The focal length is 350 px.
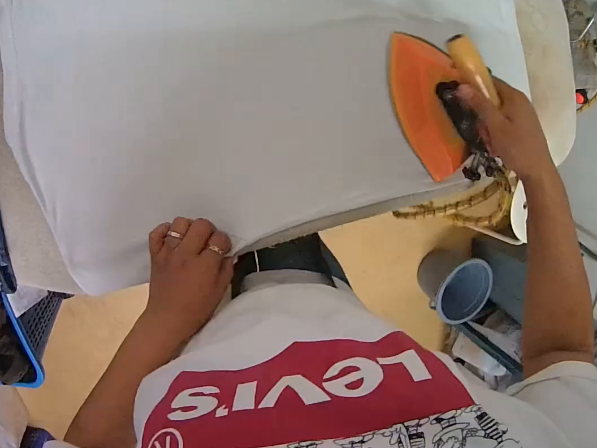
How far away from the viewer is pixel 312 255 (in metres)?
0.635

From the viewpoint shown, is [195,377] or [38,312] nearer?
[195,377]

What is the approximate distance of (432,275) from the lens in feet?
4.567

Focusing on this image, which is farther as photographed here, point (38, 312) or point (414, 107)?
point (38, 312)

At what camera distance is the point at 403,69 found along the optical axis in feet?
1.234

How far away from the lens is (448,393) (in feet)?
0.596

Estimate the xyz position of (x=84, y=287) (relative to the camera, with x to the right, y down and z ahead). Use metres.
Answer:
(-0.274, 0.082, 0.379)

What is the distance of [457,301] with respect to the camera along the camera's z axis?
128.9cm

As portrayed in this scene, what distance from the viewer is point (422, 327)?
1530 millimetres

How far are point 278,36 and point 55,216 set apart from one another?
0.341 metres

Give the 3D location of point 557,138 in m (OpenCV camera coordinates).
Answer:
(0.461, -0.153, 0.480)

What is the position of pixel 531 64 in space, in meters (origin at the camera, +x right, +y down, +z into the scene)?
(0.383, -0.263, 0.434)

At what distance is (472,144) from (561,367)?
29.4 centimetres

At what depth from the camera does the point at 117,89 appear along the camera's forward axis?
0.327 metres

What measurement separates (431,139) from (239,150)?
0.239 meters

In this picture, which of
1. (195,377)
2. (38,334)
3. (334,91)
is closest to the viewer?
(195,377)

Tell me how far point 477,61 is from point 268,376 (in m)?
0.343

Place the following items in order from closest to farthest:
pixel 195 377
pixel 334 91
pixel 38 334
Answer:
1. pixel 195 377
2. pixel 334 91
3. pixel 38 334

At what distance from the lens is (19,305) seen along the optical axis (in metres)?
0.512

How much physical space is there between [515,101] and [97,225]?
0.492 meters

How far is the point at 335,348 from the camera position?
231mm

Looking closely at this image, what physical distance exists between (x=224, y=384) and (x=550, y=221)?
0.333 meters
